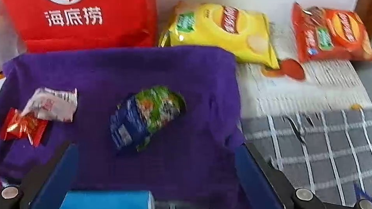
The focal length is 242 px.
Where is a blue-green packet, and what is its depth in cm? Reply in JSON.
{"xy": [147, 114], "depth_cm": 27.1}
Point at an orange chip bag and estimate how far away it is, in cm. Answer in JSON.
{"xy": [332, 34], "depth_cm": 35.1}
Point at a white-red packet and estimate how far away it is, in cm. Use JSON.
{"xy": [53, 104], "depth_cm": 30.1}
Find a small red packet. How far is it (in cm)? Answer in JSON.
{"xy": [22, 126], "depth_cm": 27.9}
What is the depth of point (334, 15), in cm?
36.4
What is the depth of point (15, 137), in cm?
28.6
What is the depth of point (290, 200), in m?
0.066
